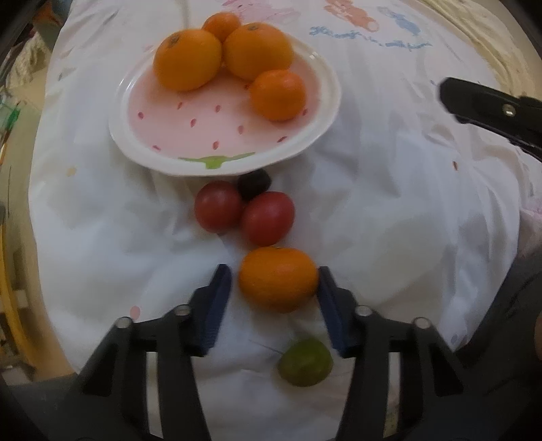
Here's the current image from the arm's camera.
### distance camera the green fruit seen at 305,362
Approx. 9.7 cm.

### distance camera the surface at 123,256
Approx. 11.7 cm.

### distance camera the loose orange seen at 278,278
Approx. 9.9 cm.

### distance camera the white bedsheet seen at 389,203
Approx. 14.5 cm.

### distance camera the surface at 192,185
Approx. 13.4 cm.

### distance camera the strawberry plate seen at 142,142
Approx. 12.5 cm.

